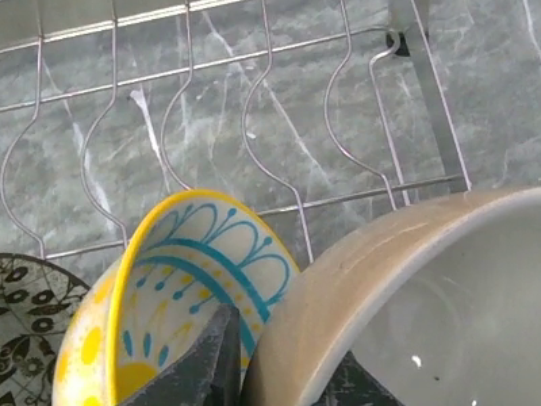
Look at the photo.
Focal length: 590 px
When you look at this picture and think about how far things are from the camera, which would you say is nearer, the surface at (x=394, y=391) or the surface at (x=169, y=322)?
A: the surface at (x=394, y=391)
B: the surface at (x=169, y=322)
A
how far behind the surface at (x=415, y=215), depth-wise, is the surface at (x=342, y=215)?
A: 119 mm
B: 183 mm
B
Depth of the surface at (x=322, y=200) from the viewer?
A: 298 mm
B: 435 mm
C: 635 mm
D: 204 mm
A
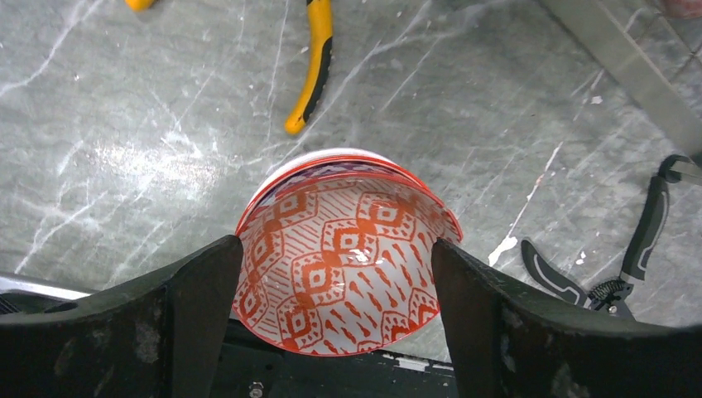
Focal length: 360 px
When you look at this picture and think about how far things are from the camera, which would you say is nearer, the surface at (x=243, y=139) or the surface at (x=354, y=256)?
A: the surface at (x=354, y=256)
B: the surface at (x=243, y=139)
A
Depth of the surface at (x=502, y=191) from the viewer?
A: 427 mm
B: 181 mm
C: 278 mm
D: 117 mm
C
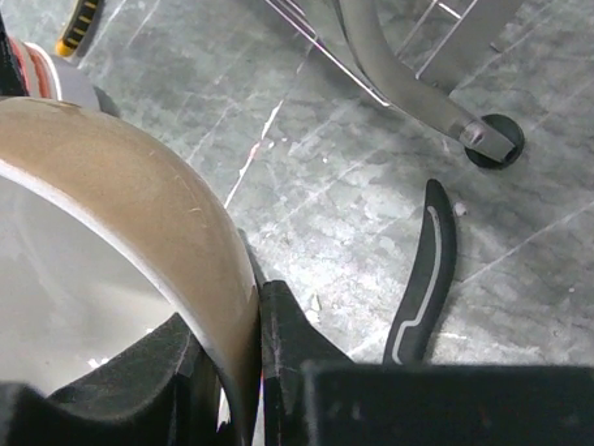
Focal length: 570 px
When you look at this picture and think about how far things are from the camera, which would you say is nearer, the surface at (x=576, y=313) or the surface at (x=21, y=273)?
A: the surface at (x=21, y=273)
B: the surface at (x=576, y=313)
A
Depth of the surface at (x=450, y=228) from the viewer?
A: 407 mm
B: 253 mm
B
